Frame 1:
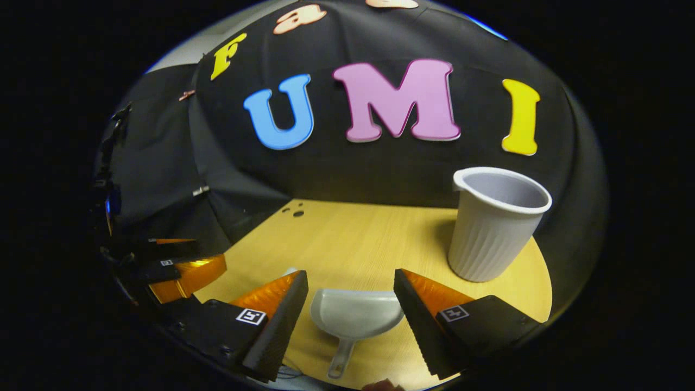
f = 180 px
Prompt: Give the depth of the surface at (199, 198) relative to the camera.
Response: 0.653 m.

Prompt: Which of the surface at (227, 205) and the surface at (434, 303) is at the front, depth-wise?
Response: The surface at (434, 303).

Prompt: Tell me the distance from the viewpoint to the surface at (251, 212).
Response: 0.764 m.

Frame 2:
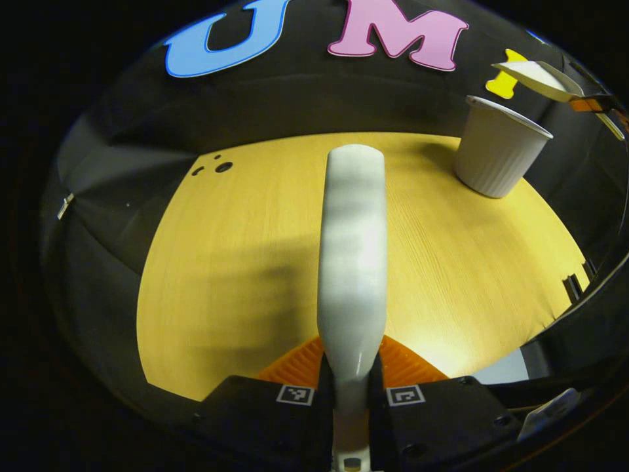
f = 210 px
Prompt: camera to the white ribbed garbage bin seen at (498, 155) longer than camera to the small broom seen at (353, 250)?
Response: Yes.

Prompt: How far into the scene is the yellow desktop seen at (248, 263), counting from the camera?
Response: 0.323 m.

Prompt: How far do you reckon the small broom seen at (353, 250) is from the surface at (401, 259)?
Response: 0.221 m.

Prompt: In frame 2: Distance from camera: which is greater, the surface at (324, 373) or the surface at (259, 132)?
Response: The surface at (259, 132).

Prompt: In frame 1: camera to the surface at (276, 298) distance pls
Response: 0.090 m.

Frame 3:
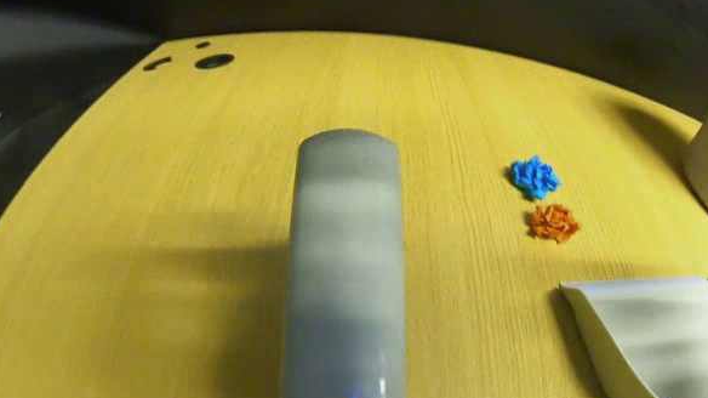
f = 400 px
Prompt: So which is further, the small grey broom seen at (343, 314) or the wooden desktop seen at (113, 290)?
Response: The wooden desktop.

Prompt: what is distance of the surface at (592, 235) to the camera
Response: 0.288 m.

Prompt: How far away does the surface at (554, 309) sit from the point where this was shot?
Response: 0.231 m.

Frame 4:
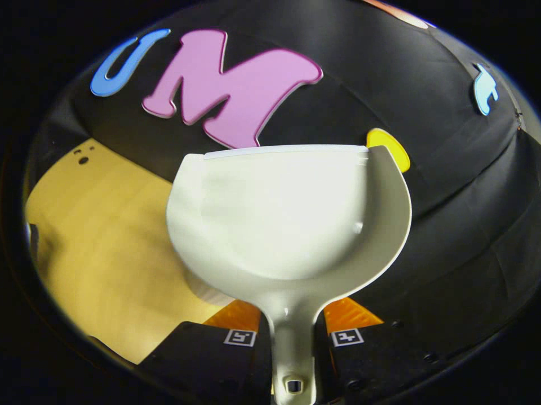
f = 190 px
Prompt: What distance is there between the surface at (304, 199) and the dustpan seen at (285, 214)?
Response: 0.023 m.

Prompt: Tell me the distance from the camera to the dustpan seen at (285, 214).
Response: 0.159 m.

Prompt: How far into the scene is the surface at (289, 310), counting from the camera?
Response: 0.097 m.

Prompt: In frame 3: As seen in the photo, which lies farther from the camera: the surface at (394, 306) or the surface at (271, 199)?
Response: The surface at (271, 199).

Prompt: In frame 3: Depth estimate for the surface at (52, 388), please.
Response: 0.164 m.

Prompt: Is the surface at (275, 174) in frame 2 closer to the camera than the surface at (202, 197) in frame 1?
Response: Yes.

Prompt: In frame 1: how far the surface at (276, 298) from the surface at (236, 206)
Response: 0.819 m.

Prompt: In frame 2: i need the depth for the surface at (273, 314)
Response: 0.266 m.

